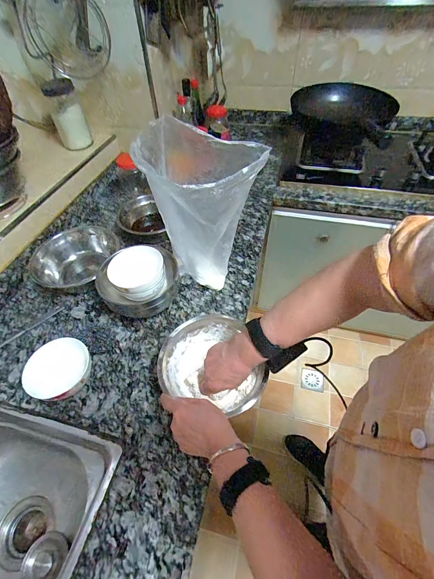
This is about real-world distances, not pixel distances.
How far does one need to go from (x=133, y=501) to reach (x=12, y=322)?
19.55 inches

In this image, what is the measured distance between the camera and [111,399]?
1.676ft

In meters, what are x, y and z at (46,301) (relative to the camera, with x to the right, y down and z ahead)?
(-0.432, 0.031, 0.666)

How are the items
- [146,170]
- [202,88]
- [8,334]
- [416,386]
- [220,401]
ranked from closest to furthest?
[416,386] < [146,170] < [220,401] < [8,334] < [202,88]

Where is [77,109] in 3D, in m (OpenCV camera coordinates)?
(-0.459, -0.588, 0.868)

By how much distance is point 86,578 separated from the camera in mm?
361

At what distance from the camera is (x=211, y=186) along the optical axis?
0.40 metres

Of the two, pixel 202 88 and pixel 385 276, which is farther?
pixel 202 88

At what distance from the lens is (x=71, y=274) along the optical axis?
75.4cm

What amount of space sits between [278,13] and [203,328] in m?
1.25

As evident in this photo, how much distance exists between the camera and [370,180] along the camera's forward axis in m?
0.97

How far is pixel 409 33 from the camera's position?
93.7 cm

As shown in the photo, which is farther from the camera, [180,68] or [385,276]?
[180,68]

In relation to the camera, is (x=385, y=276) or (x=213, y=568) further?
(x=213, y=568)

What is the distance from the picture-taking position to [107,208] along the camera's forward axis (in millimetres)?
930

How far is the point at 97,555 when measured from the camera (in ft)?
1.23

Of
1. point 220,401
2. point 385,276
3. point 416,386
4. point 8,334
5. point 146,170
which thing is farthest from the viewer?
point 8,334

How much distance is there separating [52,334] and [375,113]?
145.9cm

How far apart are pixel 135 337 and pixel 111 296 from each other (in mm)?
114

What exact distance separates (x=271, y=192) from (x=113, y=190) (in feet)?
1.86

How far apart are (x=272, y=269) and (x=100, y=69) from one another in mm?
901

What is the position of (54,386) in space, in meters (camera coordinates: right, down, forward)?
(-0.300, 0.179, 0.484)

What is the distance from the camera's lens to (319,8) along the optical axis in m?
0.92
